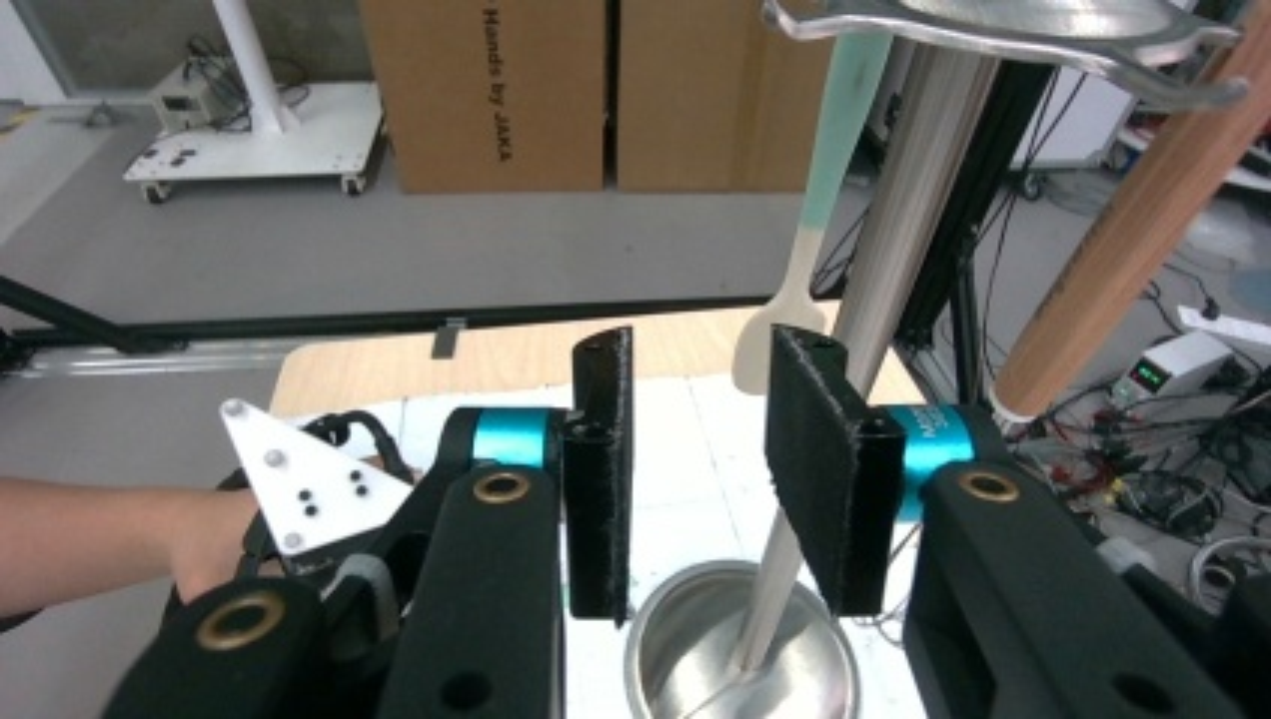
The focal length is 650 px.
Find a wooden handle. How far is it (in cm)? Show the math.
Pixel: (1140, 226)
Edges: (1119, 191), (1182, 236)
Size in the image = √((1182 - 1119)² + (236 - 191)²) = 77 px
Physical size ≈ 1.8 cm
Distance = focal length · physical size / size in the image = 650 · 1.8 / 77 = 15.2 cm
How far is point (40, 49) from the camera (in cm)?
222.5
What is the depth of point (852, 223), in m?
1.941
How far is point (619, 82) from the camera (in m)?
1.785
